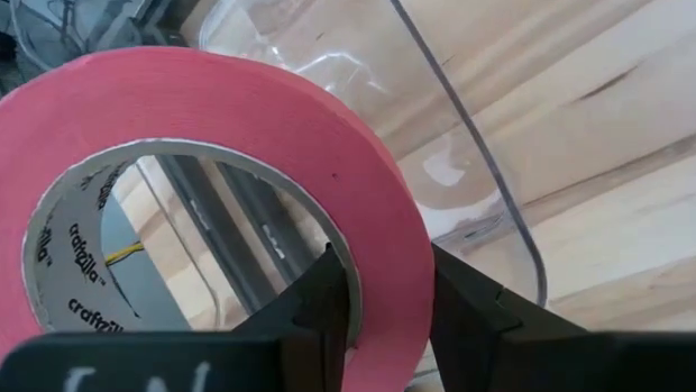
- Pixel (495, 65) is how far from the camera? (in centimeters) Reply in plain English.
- 19.1 centimetres or so.
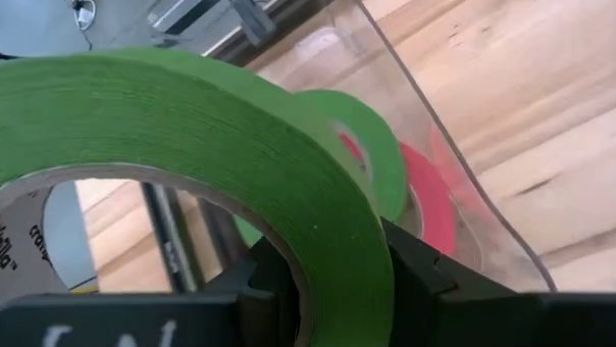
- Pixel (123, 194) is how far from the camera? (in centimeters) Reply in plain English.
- 34.1 centimetres or so.
